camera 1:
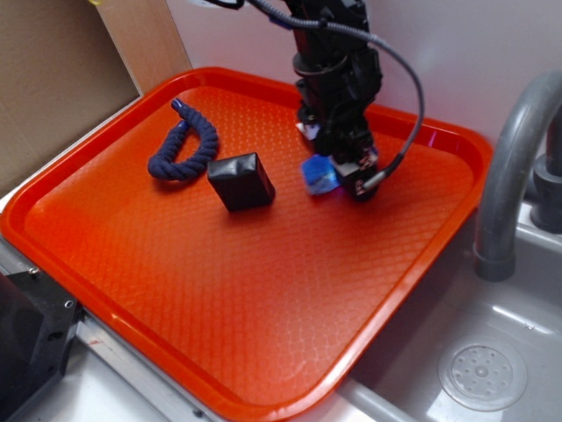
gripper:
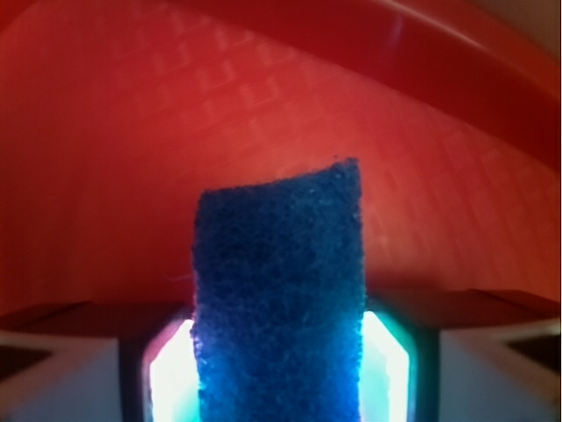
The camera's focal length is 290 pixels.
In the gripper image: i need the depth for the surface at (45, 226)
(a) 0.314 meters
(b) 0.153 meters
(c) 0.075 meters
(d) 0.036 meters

c

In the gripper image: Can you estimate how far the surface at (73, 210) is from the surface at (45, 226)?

0.009 meters

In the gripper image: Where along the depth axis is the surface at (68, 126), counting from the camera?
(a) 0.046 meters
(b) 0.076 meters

b

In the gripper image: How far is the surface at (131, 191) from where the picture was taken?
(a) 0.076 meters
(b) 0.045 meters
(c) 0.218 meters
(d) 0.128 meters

a

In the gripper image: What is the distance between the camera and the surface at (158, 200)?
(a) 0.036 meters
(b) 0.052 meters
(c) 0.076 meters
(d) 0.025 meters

c

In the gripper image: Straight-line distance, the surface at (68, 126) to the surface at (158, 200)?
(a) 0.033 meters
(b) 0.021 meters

a

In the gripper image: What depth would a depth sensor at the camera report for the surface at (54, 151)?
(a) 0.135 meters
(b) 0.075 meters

b

